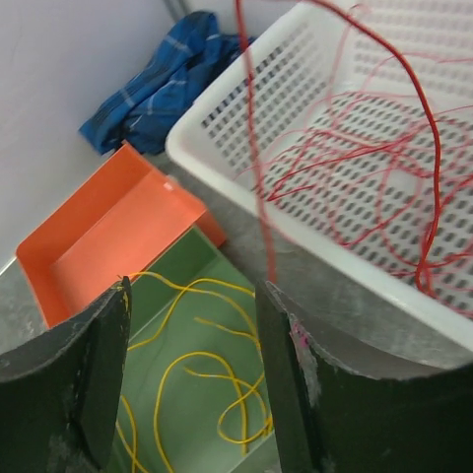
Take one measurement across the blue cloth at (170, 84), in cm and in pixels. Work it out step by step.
Physical span ~ 21.5 cm
Endpoints: (112, 149), (219, 32)
Apparent span = sqrt((219 - 112)**2 + (149 - 32)**2) = 159 px
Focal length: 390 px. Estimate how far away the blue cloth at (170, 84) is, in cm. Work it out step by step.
Distance = focal length * physical span / apparent span = 390 * 21.5 / 159 = 52.7 cm
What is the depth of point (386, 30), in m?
0.38
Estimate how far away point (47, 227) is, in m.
0.49
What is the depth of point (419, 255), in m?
0.32
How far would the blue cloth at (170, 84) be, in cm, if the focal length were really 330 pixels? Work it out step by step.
Distance = focal length * physical span / apparent span = 330 * 21.5 / 159 = 44.6 cm
